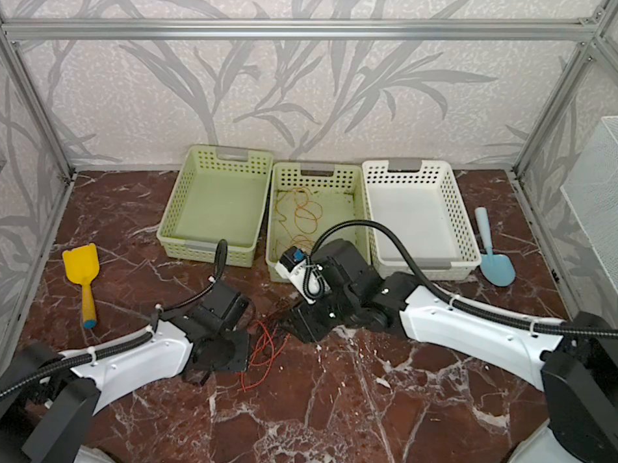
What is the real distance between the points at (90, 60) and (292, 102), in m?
0.46
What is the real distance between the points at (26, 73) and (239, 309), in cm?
72.0
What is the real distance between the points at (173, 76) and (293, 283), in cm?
57.2
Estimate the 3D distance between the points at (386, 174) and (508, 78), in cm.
34.4
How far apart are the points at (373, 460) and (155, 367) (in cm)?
44.6
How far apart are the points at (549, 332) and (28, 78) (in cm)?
106.8
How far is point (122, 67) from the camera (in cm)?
105.0
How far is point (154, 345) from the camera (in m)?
0.58
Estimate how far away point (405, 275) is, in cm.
65.1
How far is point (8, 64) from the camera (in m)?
1.00
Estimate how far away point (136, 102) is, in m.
1.12
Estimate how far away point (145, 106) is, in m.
1.14
